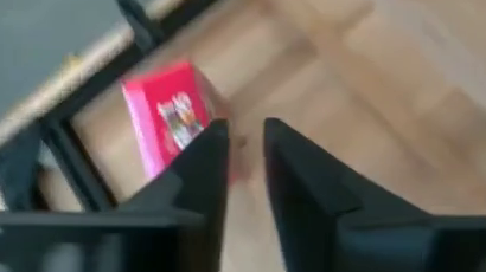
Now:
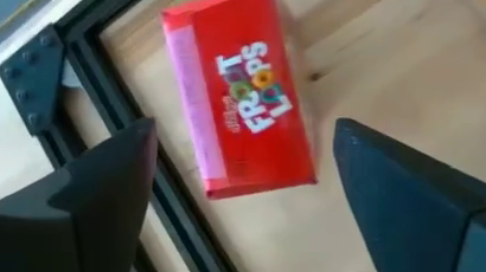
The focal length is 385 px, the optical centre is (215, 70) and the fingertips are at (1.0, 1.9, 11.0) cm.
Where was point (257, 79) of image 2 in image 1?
[185, 118]
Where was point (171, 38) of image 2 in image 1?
[130, 99]
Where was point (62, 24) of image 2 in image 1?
[41, 116]
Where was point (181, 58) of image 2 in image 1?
[137, 109]
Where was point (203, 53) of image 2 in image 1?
[151, 106]
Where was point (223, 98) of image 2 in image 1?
[163, 131]
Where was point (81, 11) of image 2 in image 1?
[57, 105]
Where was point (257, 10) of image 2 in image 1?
[185, 78]
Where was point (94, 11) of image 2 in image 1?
[67, 104]
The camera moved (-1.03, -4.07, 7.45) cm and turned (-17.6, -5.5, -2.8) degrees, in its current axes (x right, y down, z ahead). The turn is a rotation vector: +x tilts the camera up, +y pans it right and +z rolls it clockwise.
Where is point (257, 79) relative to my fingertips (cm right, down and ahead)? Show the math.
In image 1: (185, 118)
Lens distortion: small
Corrected for the turn = (185, 118) rotated by (17.6, 5.5, 2.8) degrees = (223, -2)
Parallax in y = -2 − 79 = -81 px
Pixels from centre = -2 − 70 = -72 px
Depth = (focal length × move down − pixels from centre × move ahead) / parallax = (385 × (-4.07) − (-72) × 7.45) / (-81) = (-1566.95 − (-536.4)) / (-81) = -1030.55 / (-81) = 12.7 cm
Right of the camera = (x − centre x) × depth / focal length = (257 − 215) × 12.7 / 385 = 1.4 cm
Down from the camera = (y − centre y) × depth / focal length = (79 − 70) × 12.7 / 385 = 0.3 cm
Offset = (right, down, depth) − fingertips = (1.4, 0.3, 12.7) − (1.0, 1.9, 11.0) = (0.4, -1.6, 1.7) cm
Between the fingers? no
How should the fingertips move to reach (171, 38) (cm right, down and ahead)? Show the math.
In image 1: (130, 99)
Lens distortion: small
Corrected for the turn = (130, 99) rotated by (17.6, 5.5, 2.8) degrees = (168, -24)
Parallax in y = -24 − 38 = -62 px
Pixels from centre = -24 − 70 = -94 px
Depth = (focal length × move down − pixels from centre × move ahead) / parallax = (385 × (-4.07) − (-94) × 7.45) / (-62) = (-1566.95 − (-700.3)) / (-62) = -866.65 / (-62) = 14.0 cm
Right of the camera = (x − centre x) × depth / focal length = (171 − 215) × 14.0 / 385 = -1.6 cm
Down from the camera = (y − centre y) × depth / focal length = (38 − 70) × 14.0 / 385 = -1.2 cm
Offset = (right, down, depth) − fingertips = (-1.6, -1.2, 14.0) − (1.0, 1.9, 11.0) = (-2.6, -3.1, 3.0) cm
Between the fingers? no
